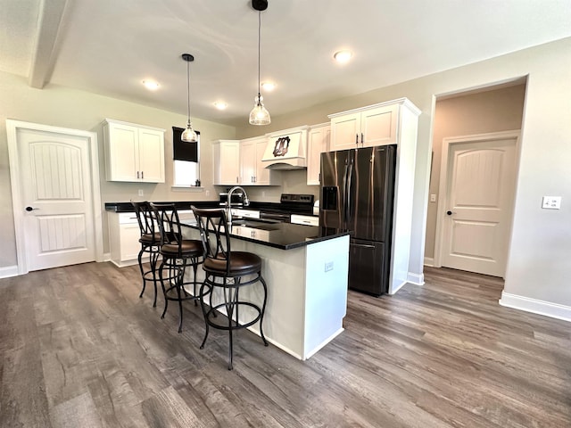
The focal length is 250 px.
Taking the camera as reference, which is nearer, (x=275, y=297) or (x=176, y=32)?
(x=275, y=297)

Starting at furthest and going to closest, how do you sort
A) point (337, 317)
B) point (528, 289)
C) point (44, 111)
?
point (44, 111), point (528, 289), point (337, 317)

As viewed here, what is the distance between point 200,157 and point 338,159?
3.39 m

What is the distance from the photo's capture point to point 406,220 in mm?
3279

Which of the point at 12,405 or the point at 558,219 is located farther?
the point at 558,219

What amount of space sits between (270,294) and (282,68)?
8.83ft

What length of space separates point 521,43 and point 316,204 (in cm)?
287

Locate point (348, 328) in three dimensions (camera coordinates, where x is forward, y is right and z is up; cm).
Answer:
(230, 58, -105)

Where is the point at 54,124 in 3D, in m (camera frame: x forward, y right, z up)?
(3.77, -3.46, 1.34)

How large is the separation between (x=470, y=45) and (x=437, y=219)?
257cm

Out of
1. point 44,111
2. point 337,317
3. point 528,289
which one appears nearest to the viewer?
point 337,317

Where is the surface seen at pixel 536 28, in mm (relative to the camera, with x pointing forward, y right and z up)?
(2297, 2295, 1700)

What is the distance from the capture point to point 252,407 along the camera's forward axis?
1.45m

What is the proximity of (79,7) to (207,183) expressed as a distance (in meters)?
3.71

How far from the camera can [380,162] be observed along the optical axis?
2914 millimetres

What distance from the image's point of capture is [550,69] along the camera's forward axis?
251 centimetres

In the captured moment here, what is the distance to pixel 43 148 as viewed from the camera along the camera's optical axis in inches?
147

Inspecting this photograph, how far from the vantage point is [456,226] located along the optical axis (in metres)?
4.14

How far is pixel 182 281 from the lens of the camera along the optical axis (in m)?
2.78

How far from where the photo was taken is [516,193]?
109 inches

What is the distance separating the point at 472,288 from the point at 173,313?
12.1ft

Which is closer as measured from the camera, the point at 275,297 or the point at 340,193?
the point at 275,297

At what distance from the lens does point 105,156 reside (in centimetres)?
420
